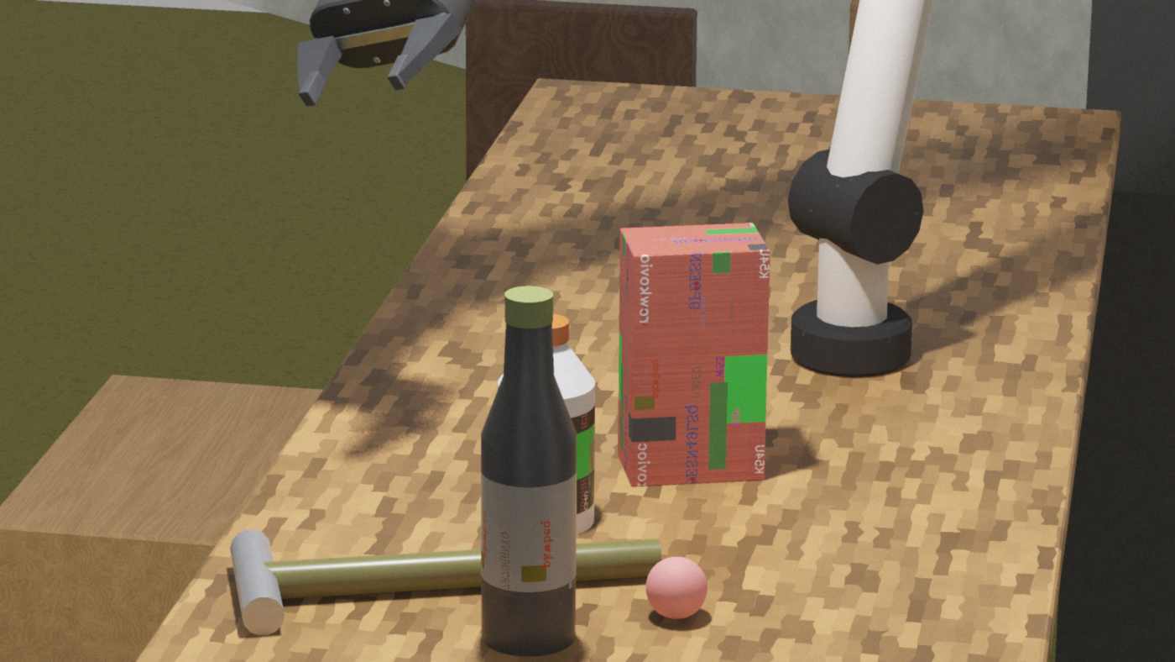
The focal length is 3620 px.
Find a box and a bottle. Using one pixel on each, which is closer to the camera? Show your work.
Box: pixel (692, 354), depth ≈ 251.2 cm
Bottle: pixel (528, 492), depth ≈ 223.9 cm
Depths: 223.9 < 251.2
Answer: bottle
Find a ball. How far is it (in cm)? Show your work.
Location: (676, 587)
Opposite edges: (645, 588), (707, 588)
Apparent span = 707 - 645 = 62 px
True span ≈ 3.9 cm
Distance = focal length × true span / apparent span = 3620 × 3.9 / 62 = 227.7 cm
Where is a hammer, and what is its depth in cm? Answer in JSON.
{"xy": [394, 573], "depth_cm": 235.2}
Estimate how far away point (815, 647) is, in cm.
229.3
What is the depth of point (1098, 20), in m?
3.567
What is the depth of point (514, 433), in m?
2.231
